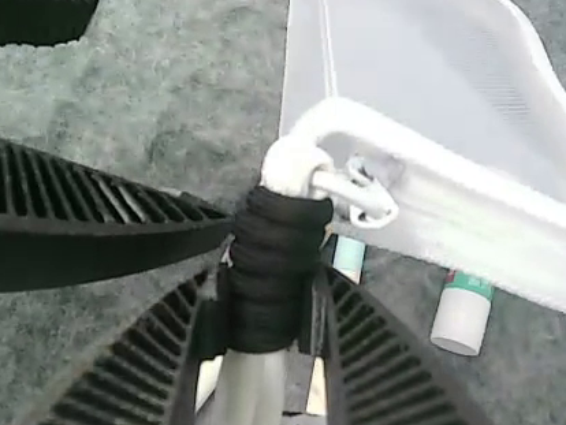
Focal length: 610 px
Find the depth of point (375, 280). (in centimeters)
Estimated at 26.5 cm.
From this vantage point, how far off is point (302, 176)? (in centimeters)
It's about 12.9 cm away.
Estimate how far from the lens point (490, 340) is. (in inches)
I'd say 10.4 in.
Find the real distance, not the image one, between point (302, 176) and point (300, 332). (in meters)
Approximately 0.032 m.
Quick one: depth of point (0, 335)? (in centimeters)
Close to 24.0 cm.
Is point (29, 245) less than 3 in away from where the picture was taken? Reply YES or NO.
NO
